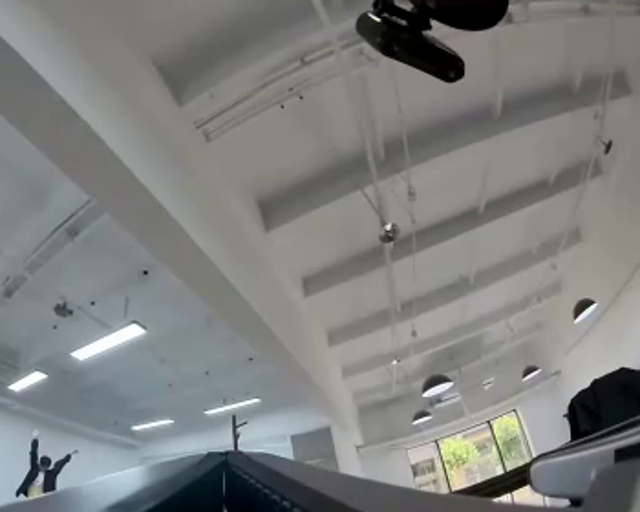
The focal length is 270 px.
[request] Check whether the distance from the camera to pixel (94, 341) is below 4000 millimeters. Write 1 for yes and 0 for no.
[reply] 1
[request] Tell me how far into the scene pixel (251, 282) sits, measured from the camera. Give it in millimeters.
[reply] 1845 millimeters or so.
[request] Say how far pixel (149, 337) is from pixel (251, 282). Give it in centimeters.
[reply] The distance is about 320.7 centimeters.
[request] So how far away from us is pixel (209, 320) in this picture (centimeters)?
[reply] Roughly 398.9 centimeters.
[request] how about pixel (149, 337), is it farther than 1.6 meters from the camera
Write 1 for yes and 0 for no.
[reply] 1
